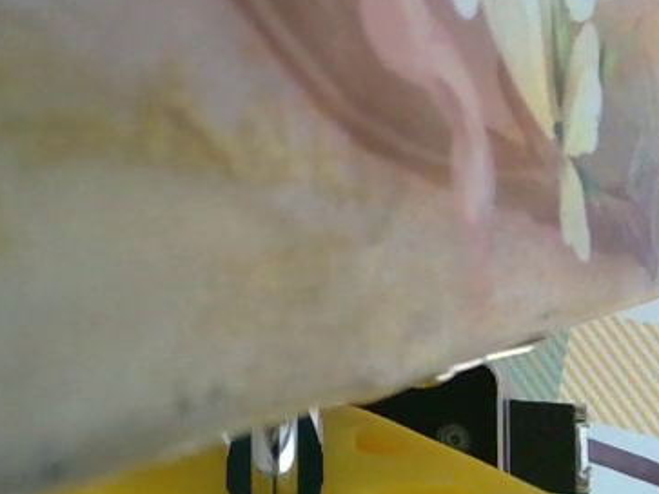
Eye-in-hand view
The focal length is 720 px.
in the picture how much farther away the point at column 432, row 489 is than the point at column 180, row 207
Give it in centimeters. Number only.
2
Now determine: the point at column 222, row 467 or the point at column 209, row 13, which is farther from the camera?
point at column 222, row 467
How far is the point at column 432, row 489 located from the point at column 209, row 13 in centimeters? Number only.
5
